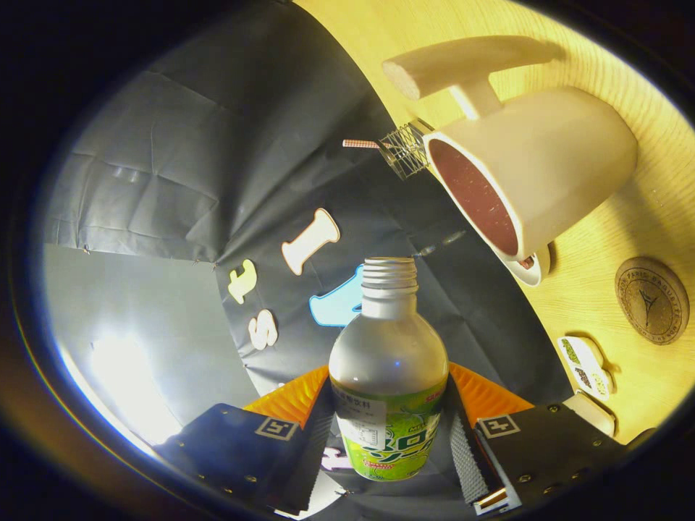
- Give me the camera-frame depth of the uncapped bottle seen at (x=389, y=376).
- Depth: 0.088 metres.
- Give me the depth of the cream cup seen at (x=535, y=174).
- Depth: 0.051 metres.
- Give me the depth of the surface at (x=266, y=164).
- Depth: 0.906 metres.
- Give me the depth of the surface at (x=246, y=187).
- Depth: 0.984 metres.
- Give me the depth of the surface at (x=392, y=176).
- Depth: 0.725 metres.
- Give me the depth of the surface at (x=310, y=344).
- Depth: 0.805 metres.
